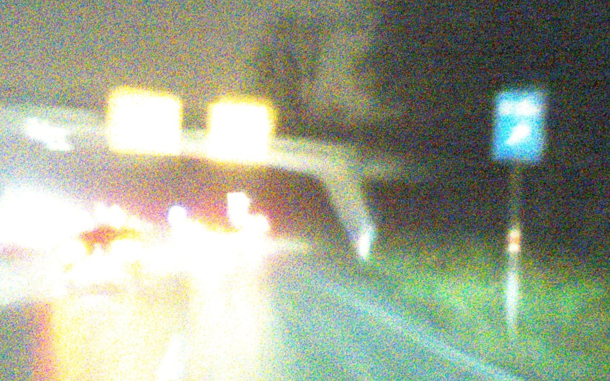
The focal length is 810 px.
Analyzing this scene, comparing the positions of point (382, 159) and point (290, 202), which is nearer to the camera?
point (290, 202)

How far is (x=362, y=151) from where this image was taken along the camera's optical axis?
164 feet

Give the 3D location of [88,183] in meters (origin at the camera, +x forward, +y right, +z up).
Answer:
(43.01, -11.61, 0.33)

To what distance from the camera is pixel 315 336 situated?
11.0m

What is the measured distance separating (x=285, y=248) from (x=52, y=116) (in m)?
14.6

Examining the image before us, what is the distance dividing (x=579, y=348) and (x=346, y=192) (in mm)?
42279

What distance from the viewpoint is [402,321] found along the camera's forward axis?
13.4m

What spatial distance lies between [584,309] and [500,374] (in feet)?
19.4

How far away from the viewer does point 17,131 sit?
142 ft

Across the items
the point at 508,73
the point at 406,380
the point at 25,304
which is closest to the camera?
the point at 406,380

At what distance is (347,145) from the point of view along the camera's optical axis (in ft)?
163

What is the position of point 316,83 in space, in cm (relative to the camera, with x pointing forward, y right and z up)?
(4669, 65, 582)

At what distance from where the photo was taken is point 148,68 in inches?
1725

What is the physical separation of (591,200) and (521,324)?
13.3 ft

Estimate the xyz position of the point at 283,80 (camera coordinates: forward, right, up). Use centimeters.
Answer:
(4645, -122, 598)

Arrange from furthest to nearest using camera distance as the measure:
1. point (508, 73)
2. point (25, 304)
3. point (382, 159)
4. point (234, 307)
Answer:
1. point (382, 159)
2. point (234, 307)
3. point (25, 304)
4. point (508, 73)

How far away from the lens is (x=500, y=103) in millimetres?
11579

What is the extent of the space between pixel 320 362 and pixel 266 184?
3773 centimetres

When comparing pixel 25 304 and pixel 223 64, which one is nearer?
pixel 25 304

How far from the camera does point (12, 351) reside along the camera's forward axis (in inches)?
371

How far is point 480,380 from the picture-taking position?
814cm

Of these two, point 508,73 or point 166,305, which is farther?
point 166,305

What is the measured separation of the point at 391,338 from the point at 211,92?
3596 cm
